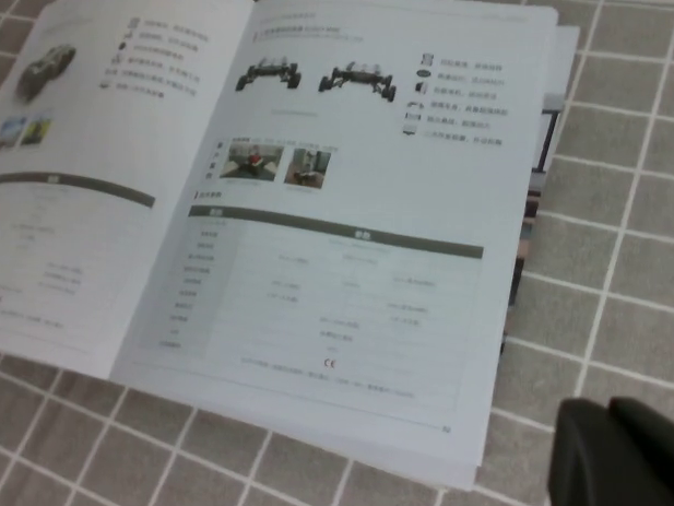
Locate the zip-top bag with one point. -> The camera can't see the zip-top bag from here.
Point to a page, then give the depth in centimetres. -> (342, 267), 37.3 centimetres
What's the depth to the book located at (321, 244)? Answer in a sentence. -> It's 37.7 centimetres away.
